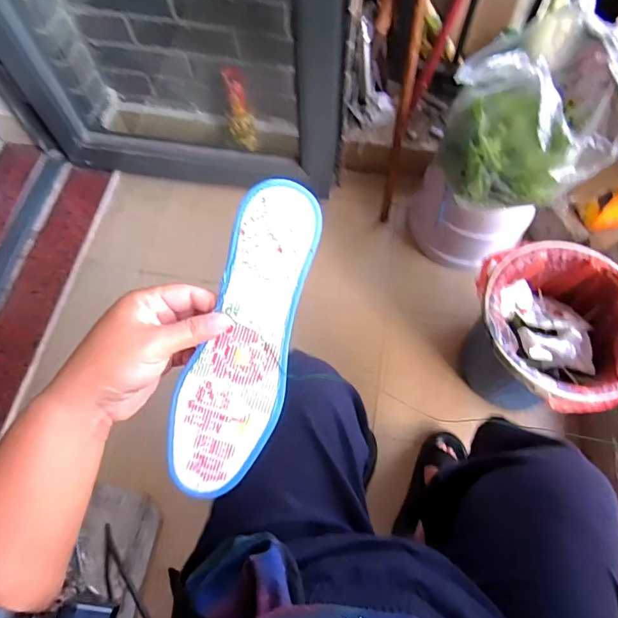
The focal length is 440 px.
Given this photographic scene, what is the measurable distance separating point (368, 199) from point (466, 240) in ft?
0.95

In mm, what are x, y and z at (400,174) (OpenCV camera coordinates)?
(238, -347, 1128)

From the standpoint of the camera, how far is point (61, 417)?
0.30 metres

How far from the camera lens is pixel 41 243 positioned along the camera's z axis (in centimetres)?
118.9

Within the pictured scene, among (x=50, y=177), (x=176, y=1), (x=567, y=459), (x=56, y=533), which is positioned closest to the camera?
(x=56, y=533)

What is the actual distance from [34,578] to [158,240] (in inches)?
39.25

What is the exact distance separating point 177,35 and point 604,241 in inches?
49.64

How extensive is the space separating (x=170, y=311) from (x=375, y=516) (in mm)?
720

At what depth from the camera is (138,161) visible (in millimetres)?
1201

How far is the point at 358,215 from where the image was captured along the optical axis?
118.3 cm

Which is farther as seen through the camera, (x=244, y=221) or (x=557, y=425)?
(x=557, y=425)

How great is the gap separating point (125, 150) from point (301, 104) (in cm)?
53.7

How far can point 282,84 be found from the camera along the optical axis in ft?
3.76

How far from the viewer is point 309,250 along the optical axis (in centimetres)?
33.0

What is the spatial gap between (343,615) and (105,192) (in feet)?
4.00

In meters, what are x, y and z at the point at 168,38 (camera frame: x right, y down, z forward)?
(-0.376, -0.732, 1.221)

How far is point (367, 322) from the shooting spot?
1075 mm

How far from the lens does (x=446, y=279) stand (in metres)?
1.08

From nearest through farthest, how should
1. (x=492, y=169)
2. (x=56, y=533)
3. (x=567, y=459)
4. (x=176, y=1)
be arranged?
(x=56, y=533)
(x=567, y=459)
(x=492, y=169)
(x=176, y=1)

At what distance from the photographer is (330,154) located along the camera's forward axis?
1066mm

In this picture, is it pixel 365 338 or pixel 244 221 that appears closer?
pixel 244 221

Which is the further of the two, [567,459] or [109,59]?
[109,59]

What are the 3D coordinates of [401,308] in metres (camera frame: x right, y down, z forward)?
(0.232, -0.002, 1.082)
